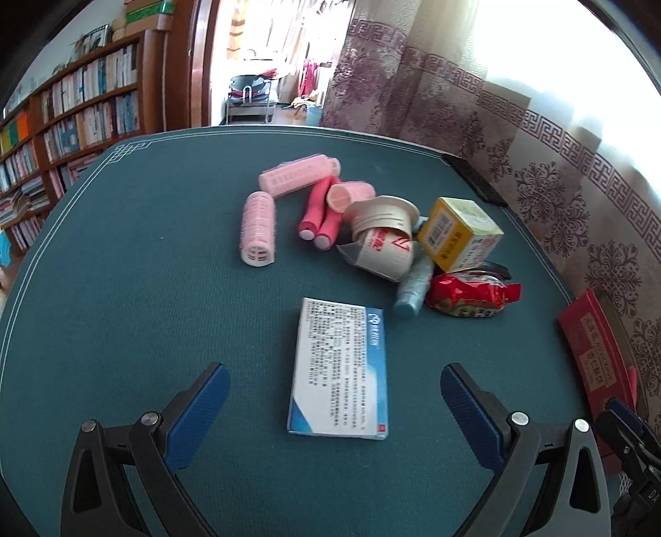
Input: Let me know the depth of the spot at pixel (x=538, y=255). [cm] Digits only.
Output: 33
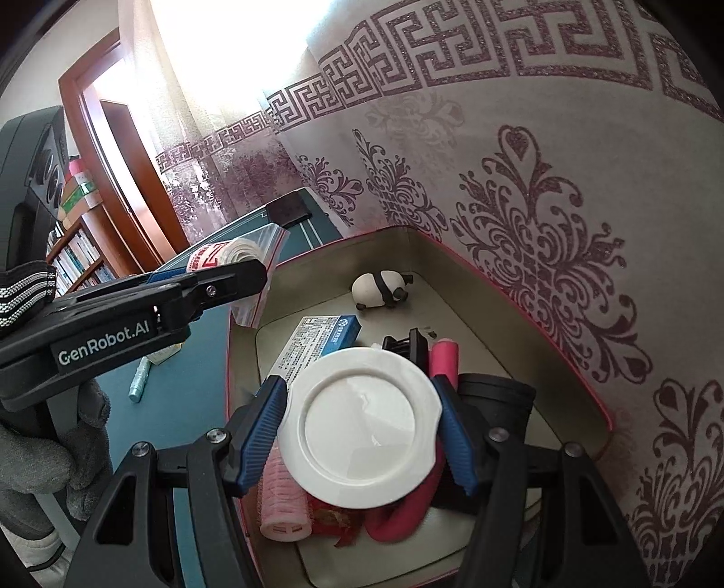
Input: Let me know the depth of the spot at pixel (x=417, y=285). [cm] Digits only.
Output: 26
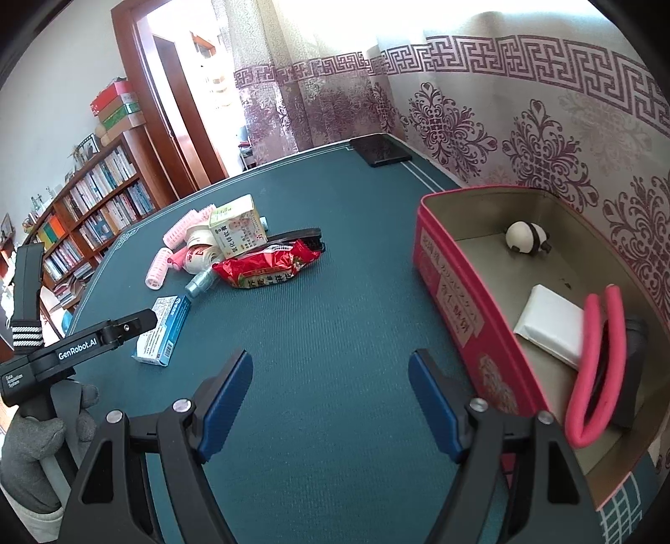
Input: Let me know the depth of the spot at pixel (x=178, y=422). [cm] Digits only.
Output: 6
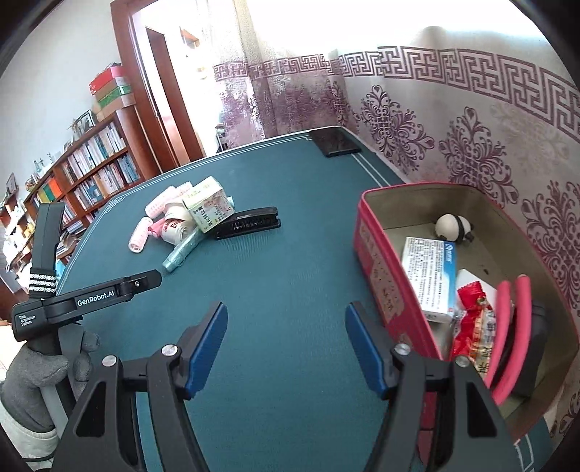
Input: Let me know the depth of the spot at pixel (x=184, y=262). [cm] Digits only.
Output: 28
